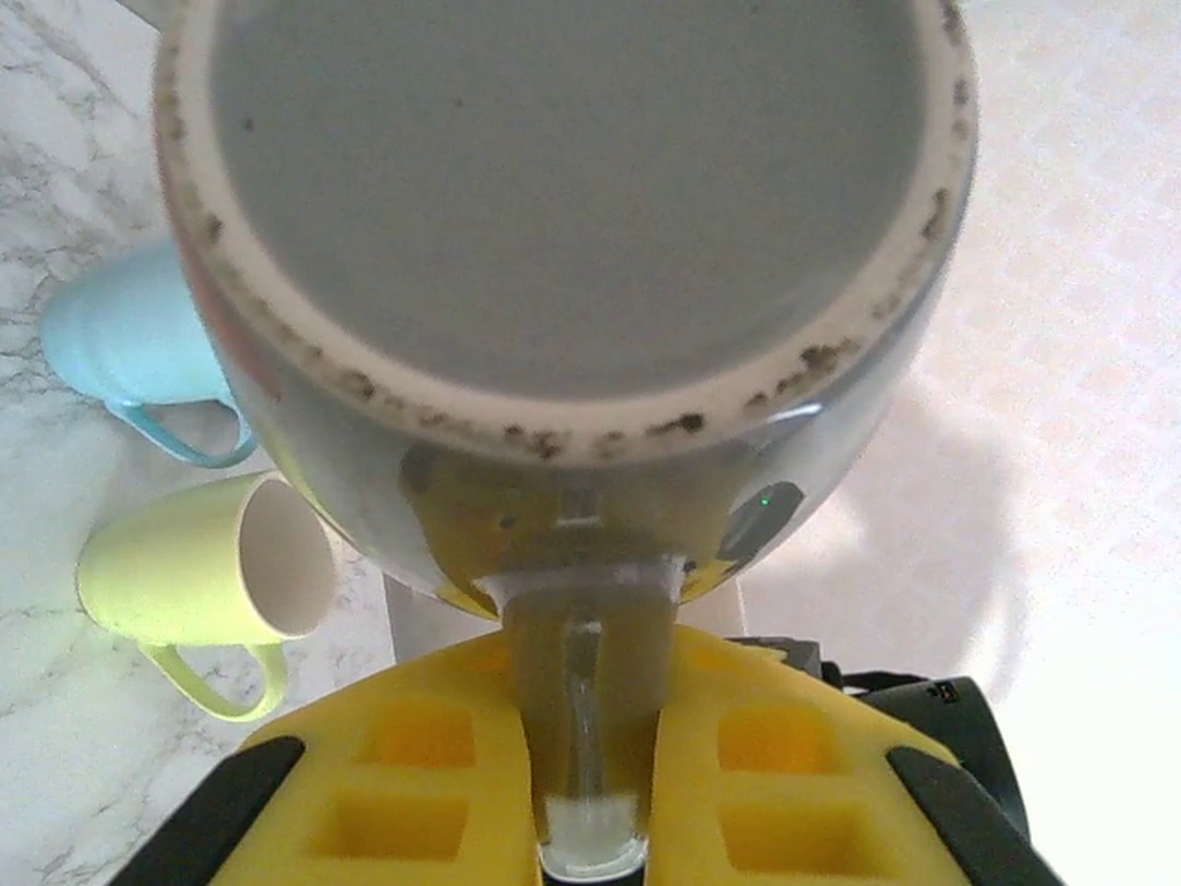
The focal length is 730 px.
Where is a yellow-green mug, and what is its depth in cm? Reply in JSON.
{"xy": [183, 576], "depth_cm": 32.3}
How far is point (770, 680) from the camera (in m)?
0.076
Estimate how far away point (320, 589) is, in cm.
37.9
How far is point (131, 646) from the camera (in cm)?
37.2
